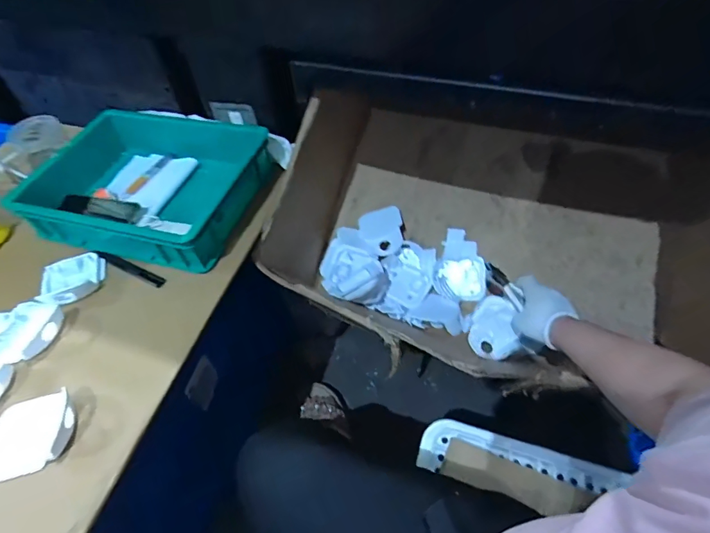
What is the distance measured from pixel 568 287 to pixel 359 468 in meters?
0.560

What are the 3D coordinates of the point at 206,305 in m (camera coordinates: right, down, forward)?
(-0.211, 0.056, 0.616)

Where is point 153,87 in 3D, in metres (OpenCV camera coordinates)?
(-0.398, -0.354, 0.858)

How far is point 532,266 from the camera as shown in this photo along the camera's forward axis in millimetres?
867

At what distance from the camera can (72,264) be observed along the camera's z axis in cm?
66.3

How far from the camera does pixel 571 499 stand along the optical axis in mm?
594

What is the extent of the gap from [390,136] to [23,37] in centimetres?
77.2

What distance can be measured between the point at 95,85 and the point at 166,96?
0.686 feet

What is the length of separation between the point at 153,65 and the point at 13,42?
33.5 centimetres

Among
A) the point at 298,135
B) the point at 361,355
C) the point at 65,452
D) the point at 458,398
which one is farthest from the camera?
the point at 361,355

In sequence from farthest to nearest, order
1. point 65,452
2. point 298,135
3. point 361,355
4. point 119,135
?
point 361,355 → point 119,135 → point 298,135 → point 65,452

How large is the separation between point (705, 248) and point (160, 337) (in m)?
0.939

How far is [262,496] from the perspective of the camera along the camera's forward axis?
53.0cm

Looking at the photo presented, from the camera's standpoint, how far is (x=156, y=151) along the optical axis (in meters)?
0.827

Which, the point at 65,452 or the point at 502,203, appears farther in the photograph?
the point at 502,203

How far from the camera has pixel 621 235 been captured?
779mm

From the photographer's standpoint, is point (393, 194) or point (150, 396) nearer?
point (150, 396)

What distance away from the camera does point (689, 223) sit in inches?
31.44

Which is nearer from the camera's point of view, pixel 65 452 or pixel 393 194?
pixel 65 452

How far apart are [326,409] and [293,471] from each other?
16.78 inches

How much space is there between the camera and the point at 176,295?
2.048 feet

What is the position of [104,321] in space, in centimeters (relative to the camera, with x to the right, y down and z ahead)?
(-34.7, 7.6, 60.3)

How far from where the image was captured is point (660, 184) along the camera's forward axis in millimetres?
764
